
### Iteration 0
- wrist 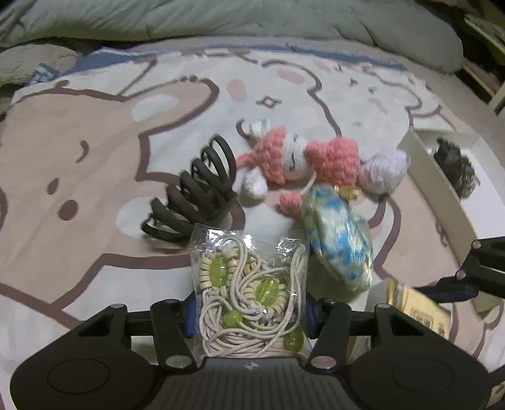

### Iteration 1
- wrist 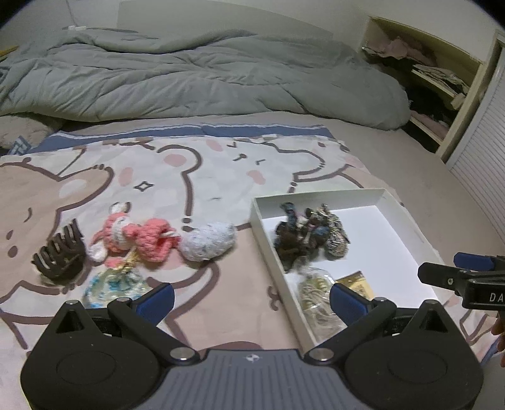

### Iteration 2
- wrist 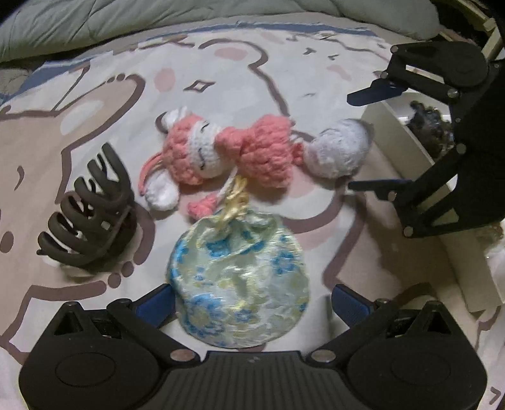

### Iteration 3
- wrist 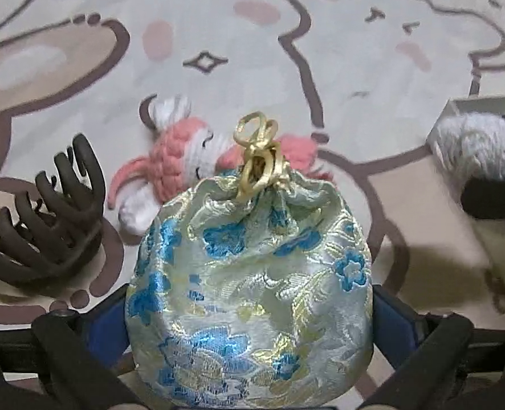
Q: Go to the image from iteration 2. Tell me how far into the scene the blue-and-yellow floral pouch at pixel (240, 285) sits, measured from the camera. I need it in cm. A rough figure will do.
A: 13
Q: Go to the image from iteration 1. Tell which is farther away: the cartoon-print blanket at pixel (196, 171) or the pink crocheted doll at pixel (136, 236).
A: cartoon-print blanket
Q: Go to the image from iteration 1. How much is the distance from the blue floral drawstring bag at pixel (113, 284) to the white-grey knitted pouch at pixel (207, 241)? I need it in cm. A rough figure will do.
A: 13
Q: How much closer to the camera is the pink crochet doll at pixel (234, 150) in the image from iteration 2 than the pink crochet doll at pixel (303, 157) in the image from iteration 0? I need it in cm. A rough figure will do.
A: 6
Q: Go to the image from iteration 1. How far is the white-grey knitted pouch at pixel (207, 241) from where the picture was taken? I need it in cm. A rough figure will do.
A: 30
